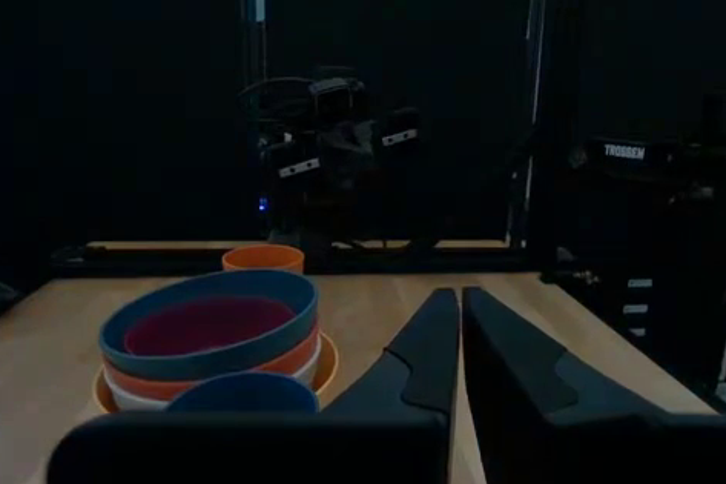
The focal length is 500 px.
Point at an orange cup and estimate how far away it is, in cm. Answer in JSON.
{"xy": [261, 255], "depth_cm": 49.1}
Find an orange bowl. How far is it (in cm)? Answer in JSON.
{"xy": [326, 371], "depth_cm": 35.8}
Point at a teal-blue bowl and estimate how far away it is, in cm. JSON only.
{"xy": [286, 286], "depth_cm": 40.8}
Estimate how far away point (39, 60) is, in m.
1.226
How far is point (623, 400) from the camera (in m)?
0.061
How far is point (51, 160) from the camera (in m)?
1.282
